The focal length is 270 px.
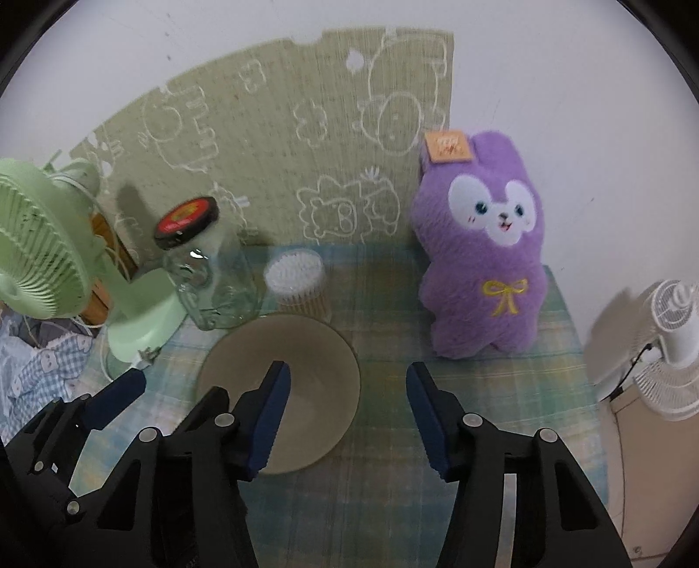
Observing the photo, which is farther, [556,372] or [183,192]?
[183,192]

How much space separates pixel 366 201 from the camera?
303 millimetres

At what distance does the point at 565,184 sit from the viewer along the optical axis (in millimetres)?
231

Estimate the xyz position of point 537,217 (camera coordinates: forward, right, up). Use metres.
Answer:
(0.195, 0.175, 0.075)

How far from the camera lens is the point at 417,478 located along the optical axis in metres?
0.18

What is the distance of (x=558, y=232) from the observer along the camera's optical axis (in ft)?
0.94

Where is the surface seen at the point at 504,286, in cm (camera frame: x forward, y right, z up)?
(19.7, 13.0, 1.0)

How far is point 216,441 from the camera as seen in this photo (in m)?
0.06

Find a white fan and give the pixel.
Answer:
[668,332]

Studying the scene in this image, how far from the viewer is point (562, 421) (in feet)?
0.58

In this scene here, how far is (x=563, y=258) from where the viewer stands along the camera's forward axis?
0.32 meters

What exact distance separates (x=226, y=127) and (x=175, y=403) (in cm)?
31.1

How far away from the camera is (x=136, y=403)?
0.23 metres

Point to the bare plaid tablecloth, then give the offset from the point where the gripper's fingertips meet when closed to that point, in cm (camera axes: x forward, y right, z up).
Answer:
[393, 481], offset (4.7, 3.5, -10.8)

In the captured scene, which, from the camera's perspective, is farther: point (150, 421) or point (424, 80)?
point (150, 421)

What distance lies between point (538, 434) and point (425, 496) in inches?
6.02

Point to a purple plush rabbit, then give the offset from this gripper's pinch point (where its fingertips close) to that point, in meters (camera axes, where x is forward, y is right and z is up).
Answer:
(485, 245), offset (0.065, 0.110, 0.080)

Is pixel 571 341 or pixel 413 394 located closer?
pixel 413 394

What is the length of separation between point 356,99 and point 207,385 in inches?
11.33

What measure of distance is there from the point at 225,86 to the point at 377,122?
17.1 cm
